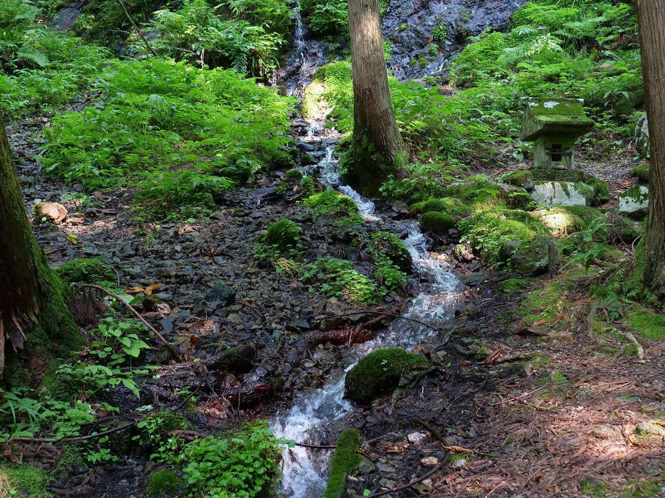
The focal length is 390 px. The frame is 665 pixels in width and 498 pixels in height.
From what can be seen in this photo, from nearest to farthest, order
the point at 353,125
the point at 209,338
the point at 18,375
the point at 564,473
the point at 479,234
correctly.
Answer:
the point at 564,473, the point at 18,375, the point at 209,338, the point at 479,234, the point at 353,125

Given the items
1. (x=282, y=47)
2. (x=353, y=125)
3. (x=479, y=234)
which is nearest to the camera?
(x=479, y=234)

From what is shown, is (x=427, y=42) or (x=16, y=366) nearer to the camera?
(x=16, y=366)

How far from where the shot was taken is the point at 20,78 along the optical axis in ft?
33.0

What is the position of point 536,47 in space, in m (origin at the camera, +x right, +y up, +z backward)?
(6.41, 6.34, -12.33)

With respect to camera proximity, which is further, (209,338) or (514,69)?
(514,69)

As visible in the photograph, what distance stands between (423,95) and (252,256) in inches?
232

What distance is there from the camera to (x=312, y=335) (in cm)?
444

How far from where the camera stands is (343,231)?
20.1ft

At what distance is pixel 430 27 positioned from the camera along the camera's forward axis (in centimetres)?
1619

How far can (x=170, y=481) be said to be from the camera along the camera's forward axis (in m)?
2.32

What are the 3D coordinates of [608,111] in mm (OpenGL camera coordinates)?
(6808, 3391, -9680)

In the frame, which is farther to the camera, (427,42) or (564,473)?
(427,42)

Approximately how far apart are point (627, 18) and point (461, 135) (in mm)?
8601

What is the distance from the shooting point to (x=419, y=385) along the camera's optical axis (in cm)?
340

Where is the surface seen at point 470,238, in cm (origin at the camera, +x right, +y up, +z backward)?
(212, 16, -604)

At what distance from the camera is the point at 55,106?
31.6 feet

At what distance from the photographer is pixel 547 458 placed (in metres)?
2.06

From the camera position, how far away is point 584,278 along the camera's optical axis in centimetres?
394

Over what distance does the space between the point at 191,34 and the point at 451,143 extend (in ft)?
30.4

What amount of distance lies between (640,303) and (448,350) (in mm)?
1581

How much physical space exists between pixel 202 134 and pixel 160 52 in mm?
7006

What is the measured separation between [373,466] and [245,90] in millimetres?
10058
